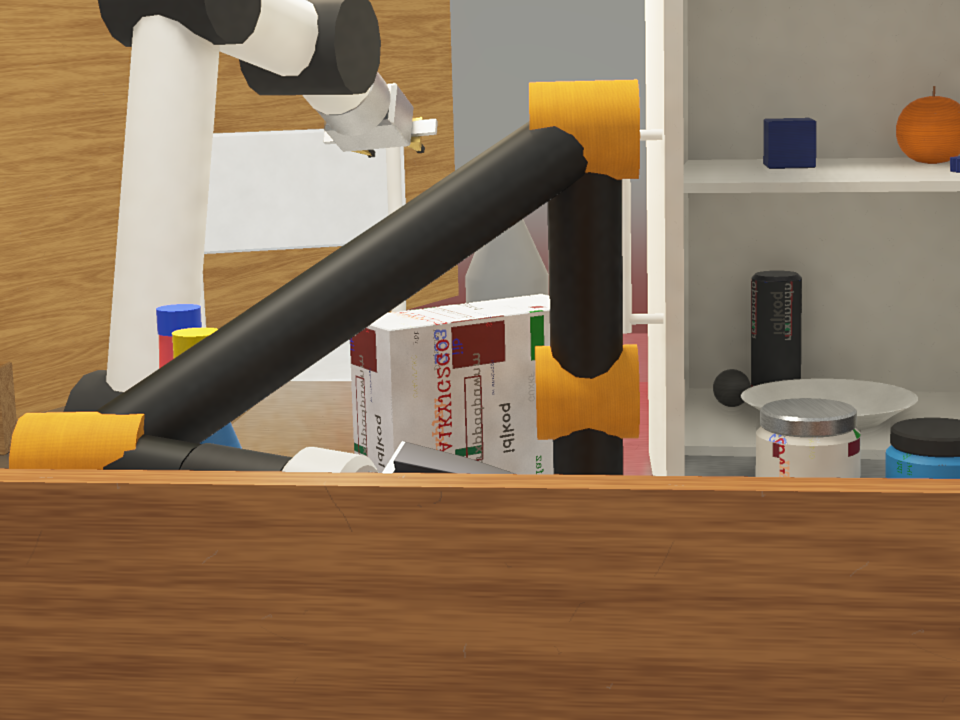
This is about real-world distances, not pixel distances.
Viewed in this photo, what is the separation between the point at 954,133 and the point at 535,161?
79.1 centimetres

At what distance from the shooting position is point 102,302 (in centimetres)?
497.1

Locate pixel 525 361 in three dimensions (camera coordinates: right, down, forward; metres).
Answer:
(0.033, 0.001, 1.243)

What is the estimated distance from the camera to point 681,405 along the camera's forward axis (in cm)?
130.9

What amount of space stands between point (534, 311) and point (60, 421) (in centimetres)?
41.3

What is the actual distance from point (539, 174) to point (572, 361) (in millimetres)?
140

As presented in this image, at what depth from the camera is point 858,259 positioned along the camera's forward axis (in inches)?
72.60

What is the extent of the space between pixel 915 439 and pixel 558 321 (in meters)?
0.34

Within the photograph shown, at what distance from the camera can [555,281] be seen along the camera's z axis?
1110 mm

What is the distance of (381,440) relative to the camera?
121.3 centimetres

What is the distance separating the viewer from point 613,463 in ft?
3.76

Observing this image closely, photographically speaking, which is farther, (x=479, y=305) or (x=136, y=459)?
(x=479, y=305)

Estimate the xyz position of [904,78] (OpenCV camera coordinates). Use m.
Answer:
(0.444, -0.294, 1.799)

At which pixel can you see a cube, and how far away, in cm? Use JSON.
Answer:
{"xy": [789, 143], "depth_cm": 171.7}

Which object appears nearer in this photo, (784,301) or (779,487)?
(779,487)

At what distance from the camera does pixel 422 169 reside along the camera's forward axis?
635.8cm

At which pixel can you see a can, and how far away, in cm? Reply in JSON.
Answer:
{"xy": [776, 326], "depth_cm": 181.1}

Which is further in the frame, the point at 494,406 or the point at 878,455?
the point at 878,455

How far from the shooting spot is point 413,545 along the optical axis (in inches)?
26.39
